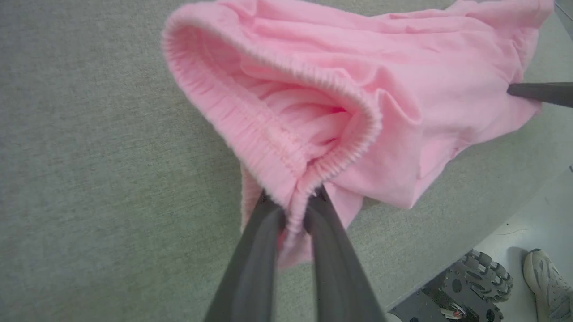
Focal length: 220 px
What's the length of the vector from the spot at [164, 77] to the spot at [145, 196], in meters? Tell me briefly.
The spot at [164, 77] and the spot at [145, 196] are 0.072 m apart.

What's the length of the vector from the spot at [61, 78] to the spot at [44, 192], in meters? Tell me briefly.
The spot at [61, 78] and the spot at [44, 192] are 0.063 m apart.

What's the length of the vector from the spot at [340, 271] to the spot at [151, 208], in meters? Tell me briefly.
The spot at [340, 271] and the spot at [151, 208] are 0.107 m apart.

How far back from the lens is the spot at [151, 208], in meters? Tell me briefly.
Relative to the camera, the spot at [151, 208] sits at a depth of 0.120 m.

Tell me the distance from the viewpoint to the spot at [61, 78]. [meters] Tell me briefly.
Relative to the camera, the spot at [61, 78] sits at a depth of 0.118 m.

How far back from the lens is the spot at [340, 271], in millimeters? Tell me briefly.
Relative to the camera, the spot at [340, 271] sits at a depth of 57 mm.

